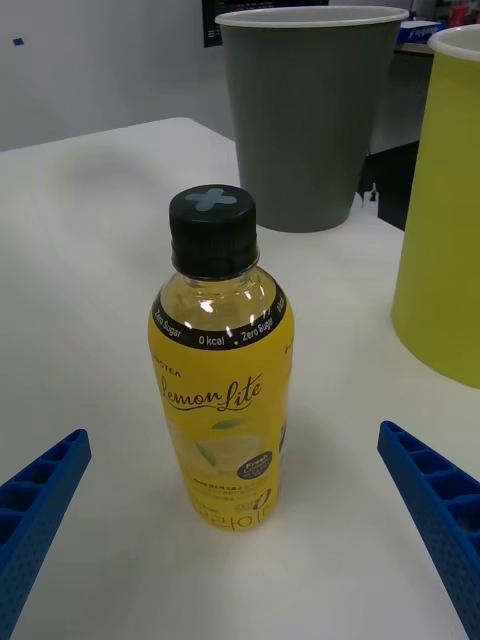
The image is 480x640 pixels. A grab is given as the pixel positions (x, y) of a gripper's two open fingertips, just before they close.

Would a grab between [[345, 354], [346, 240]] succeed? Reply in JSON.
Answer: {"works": false, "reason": "misses"}

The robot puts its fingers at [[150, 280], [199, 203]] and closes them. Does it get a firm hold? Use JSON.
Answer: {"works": false, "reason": "slips"}

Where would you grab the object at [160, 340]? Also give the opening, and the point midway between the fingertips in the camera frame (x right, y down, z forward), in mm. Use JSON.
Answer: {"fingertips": [[161, 244], [305, 294]], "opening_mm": 68, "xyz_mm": [-4, -22, 156]}

